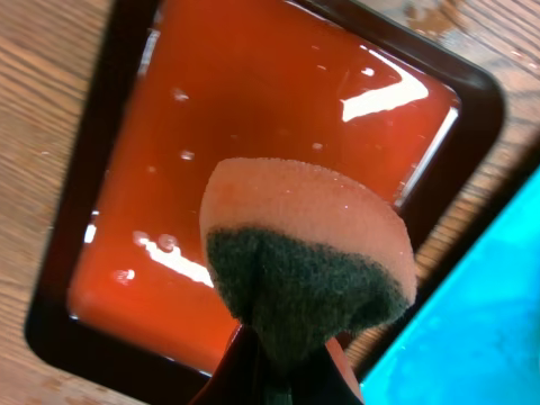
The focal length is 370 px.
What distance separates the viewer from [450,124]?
0.202m

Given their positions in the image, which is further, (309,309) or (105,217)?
(105,217)

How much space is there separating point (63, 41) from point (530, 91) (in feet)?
0.864

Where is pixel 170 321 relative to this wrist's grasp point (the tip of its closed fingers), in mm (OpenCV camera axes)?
(-73, 52, 170)

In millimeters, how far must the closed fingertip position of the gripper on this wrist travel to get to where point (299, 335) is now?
27

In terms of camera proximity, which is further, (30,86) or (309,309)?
(30,86)

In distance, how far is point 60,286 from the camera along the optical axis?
0.245 metres

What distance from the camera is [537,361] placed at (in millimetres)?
254

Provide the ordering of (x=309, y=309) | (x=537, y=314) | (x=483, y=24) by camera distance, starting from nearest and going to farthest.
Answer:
(x=309, y=309)
(x=483, y=24)
(x=537, y=314)

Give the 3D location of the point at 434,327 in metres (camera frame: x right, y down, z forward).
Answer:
(0.115, 0.088, 0.251)

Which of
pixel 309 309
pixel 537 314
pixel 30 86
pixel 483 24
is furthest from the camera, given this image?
pixel 537 314

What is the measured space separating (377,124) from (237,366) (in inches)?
6.76

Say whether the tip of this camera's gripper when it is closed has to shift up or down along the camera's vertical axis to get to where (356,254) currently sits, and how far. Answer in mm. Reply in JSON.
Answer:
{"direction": "up", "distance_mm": 23}

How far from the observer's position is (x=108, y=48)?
17.1 cm

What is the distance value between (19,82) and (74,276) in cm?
12.8

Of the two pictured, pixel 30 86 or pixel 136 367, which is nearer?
pixel 30 86

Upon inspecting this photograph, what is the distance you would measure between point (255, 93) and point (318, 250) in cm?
15.2

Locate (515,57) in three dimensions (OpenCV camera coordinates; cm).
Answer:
(13.2, -7.8, 19.2)

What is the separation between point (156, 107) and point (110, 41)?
47 mm

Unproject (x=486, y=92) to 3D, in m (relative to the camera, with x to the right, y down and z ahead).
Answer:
(0.107, -0.054, 0.177)

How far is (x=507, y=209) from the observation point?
211 millimetres

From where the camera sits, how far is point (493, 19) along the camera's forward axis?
0.614 ft

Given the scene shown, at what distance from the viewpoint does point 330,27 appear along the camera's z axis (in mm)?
191

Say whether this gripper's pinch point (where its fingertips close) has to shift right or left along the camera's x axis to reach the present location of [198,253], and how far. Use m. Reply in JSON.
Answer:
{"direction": "left", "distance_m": 0.049}

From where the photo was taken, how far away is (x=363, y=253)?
76mm

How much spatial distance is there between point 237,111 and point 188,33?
0.049 m

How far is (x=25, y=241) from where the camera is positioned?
10.14 inches
